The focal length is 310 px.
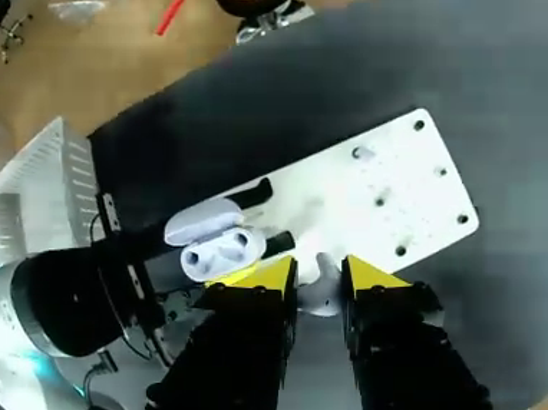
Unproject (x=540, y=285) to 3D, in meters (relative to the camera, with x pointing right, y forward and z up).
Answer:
(0.329, 0.272, -0.127)

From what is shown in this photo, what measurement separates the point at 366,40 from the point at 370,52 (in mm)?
19

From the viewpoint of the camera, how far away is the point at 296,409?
0.342 meters

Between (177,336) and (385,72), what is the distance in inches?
17.62

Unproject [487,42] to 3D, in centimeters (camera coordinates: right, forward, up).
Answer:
(28.9, 29.7, 21.8)

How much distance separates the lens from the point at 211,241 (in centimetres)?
17.4

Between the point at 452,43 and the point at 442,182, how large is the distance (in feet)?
0.642

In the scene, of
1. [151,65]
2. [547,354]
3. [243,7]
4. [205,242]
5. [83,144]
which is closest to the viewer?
[205,242]

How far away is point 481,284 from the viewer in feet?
0.968

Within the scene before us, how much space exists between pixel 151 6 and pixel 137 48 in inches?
11.24

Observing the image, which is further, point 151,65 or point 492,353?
point 151,65

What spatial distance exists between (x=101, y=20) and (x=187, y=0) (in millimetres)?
694

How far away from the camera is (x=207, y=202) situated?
0.170m

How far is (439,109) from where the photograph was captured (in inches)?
12.40

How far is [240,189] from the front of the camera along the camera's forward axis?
0.366m

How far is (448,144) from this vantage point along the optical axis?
1.021 feet

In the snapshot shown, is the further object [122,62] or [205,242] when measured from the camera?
[122,62]

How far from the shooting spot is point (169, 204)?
1.293ft

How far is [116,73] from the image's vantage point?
4.547 ft

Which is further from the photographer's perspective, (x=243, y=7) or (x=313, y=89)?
(x=243, y=7)

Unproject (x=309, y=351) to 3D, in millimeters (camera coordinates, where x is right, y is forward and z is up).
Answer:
(35, 342, -183)

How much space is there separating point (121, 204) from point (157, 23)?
4.579 feet

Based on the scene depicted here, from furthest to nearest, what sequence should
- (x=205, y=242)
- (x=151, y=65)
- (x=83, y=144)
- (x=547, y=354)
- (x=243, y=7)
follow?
(x=151, y=65)
(x=243, y=7)
(x=83, y=144)
(x=547, y=354)
(x=205, y=242)
